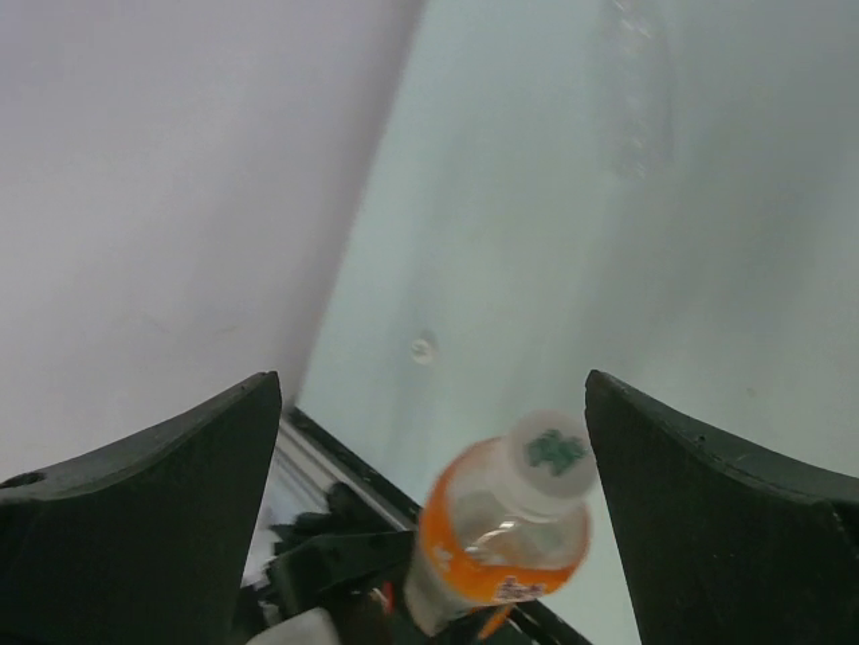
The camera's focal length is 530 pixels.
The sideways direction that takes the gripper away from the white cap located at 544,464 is left.
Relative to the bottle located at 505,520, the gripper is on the left.
